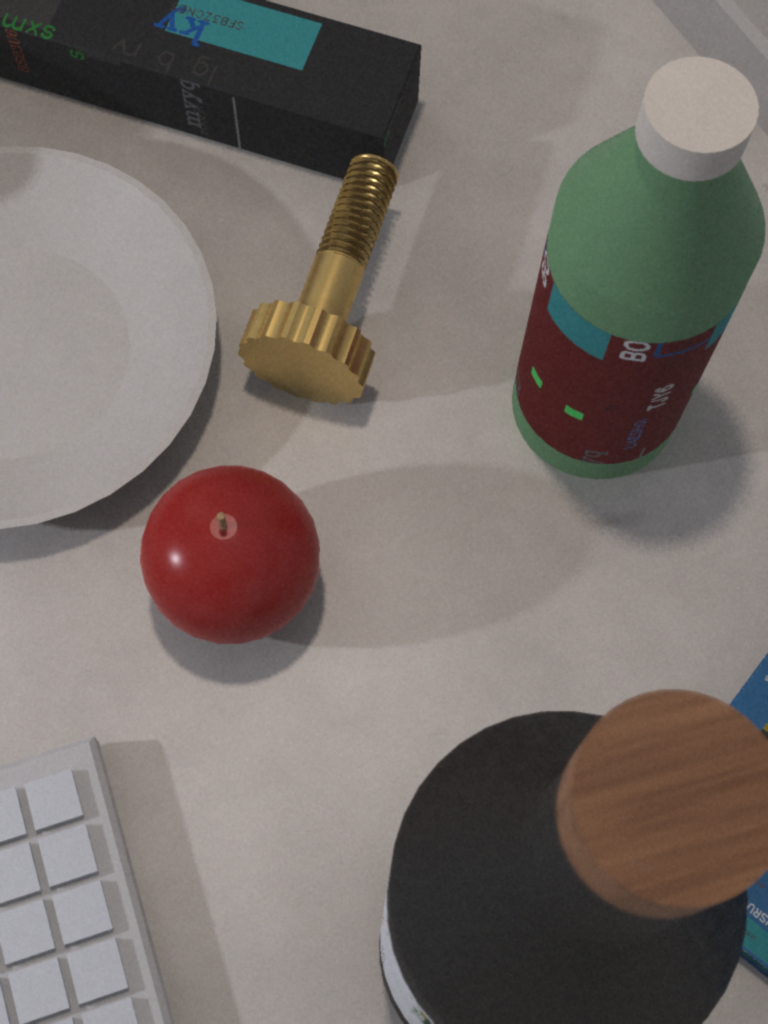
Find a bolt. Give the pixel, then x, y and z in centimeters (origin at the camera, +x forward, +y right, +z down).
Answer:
(316,325), at (51.0, -2.4, -6.5)

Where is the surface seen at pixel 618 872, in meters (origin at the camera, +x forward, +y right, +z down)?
(0.198, 0.032, 0.049)

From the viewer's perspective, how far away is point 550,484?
54.2cm

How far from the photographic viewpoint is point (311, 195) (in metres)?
0.584

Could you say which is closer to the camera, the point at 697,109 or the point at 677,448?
the point at 697,109

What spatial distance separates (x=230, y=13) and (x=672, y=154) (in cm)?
25.4

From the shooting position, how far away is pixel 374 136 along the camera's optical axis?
0.552 m

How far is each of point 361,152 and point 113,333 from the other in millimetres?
118

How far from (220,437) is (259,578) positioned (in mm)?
90

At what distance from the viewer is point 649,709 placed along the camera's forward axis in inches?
8.10

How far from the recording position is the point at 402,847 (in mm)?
307

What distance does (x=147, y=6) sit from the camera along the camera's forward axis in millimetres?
570

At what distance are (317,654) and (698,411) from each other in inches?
6.76

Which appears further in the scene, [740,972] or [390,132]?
[390,132]

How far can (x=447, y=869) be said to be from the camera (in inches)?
11.24

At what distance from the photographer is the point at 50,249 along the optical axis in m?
0.568

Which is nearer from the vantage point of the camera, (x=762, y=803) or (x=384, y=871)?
(x=762, y=803)

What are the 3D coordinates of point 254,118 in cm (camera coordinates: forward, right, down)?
(56.7, -5.0, -15.3)
